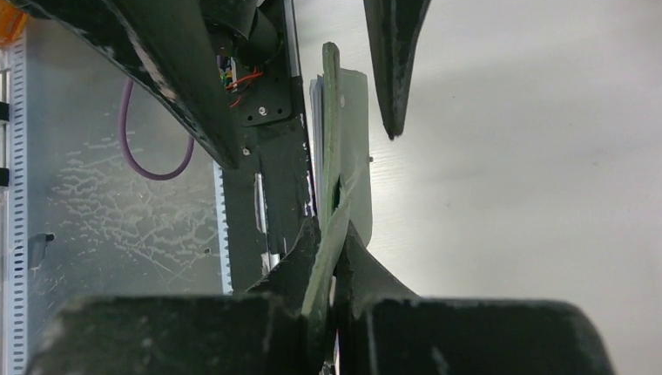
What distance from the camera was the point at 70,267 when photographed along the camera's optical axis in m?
0.54

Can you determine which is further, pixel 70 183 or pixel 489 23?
pixel 70 183

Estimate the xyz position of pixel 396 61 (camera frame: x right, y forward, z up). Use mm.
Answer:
(18, 102, 34)

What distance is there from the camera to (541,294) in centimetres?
35.5

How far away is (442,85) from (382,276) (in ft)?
1.16

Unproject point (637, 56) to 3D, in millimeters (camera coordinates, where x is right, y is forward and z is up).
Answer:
(288, 346, 123)

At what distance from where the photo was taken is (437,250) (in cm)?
38.8

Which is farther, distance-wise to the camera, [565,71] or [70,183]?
[70,183]

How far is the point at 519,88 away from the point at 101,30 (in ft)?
1.27

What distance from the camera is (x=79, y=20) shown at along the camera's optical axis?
8.0 cm

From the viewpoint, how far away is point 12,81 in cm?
61.5

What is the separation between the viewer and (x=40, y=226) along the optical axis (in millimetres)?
566

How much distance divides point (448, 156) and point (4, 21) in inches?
27.62

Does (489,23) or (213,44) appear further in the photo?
(489,23)

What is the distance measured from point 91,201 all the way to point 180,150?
6.52 inches

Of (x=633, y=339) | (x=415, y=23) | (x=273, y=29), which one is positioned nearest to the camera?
(x=415, y=23)

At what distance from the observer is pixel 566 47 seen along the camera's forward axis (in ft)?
1.20

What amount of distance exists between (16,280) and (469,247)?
2.122 ft

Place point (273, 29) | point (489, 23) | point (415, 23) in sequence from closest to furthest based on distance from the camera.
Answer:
point (415, 23) < point (489, 23) < point (273, 29)

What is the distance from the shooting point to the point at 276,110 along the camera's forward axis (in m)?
0.45

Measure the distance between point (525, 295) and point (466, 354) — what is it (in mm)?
383

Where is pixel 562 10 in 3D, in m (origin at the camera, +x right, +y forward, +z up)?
(0.232, 0.370, 0.177)

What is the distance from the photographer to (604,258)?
0.34 m
